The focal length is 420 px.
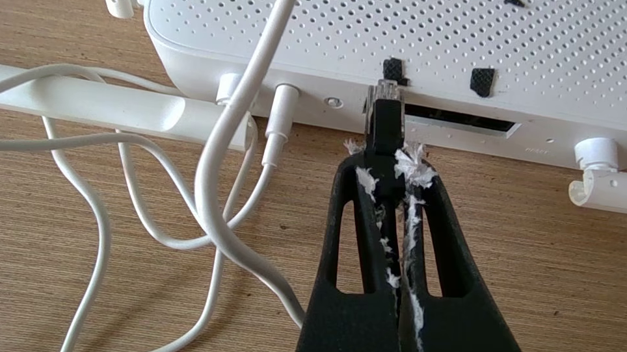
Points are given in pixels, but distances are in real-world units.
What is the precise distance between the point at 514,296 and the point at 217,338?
0.109m

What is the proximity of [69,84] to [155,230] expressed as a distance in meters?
0.058

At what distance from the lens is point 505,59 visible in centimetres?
14.6

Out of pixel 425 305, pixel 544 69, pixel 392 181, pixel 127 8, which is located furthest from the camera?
pixel 127 8

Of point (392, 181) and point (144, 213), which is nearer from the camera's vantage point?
point (392, 181)

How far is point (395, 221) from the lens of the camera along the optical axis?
105mm

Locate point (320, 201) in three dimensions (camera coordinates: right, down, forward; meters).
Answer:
(0.003, 0.010, 0.166)

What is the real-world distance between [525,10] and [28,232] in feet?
0.655

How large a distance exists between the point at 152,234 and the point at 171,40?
66 millimetres

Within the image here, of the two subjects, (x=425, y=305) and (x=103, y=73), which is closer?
(x=425, y=305)

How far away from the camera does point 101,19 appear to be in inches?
7.73

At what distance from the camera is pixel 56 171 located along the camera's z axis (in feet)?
0.554

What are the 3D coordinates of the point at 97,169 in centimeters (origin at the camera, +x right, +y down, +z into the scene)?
(-8.2, -0.2, 16.9)

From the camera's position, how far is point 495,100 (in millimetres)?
141

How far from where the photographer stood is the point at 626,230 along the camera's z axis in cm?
16.1

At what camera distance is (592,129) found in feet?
0.469

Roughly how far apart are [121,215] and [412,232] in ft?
0.374

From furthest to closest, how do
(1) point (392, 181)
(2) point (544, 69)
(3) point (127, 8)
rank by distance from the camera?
1. (3) point (127, 8)
2. (2) point (544, 69)
3. (1) point (392, 181)

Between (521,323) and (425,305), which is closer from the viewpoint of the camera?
(425,305)

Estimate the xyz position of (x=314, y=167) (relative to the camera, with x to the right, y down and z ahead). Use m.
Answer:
(0.001, -0.003, 0.170)

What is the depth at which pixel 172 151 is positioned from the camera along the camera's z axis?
6.67 inches

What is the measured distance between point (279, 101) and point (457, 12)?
7.3 cm

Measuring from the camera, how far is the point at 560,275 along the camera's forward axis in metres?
0.154
